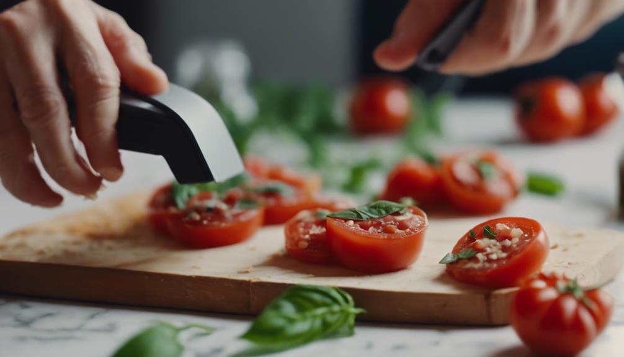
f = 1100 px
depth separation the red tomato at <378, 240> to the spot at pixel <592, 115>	18.4 in
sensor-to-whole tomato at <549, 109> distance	39.1 in
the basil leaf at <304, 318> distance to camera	19.6 in
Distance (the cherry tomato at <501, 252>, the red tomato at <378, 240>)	2.4 in
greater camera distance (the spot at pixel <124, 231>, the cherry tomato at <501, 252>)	The spot at pixel <124, 231>
